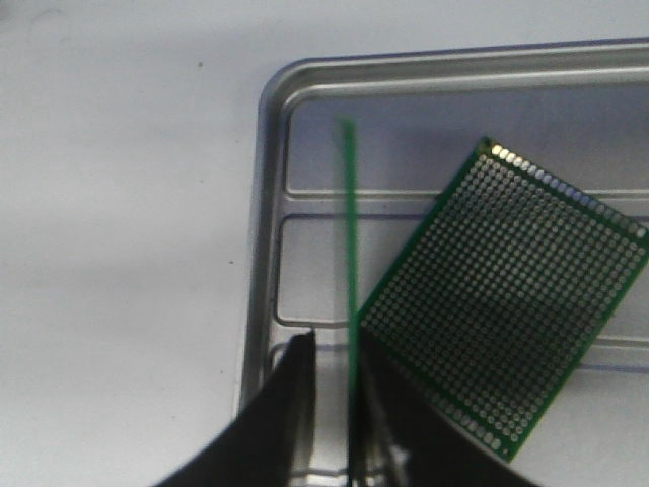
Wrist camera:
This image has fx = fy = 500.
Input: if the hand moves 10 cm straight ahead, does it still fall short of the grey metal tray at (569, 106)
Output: no
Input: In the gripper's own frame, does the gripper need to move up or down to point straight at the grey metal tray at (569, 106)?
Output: up
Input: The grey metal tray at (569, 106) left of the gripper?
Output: no
